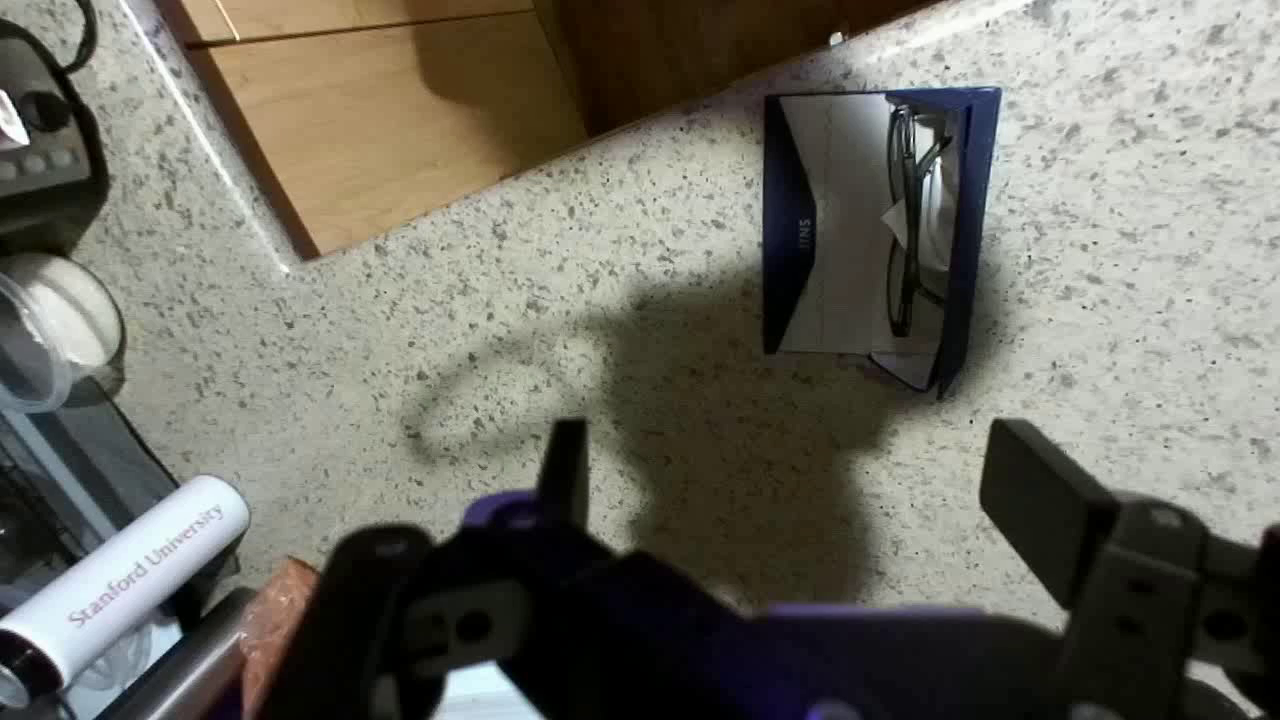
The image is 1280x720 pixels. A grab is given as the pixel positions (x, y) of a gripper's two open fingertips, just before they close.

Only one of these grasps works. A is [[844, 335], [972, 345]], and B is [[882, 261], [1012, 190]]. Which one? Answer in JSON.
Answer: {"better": "B", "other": "off_balance"}

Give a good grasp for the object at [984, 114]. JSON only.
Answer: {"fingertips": [[887, 244], [997, 246]]}

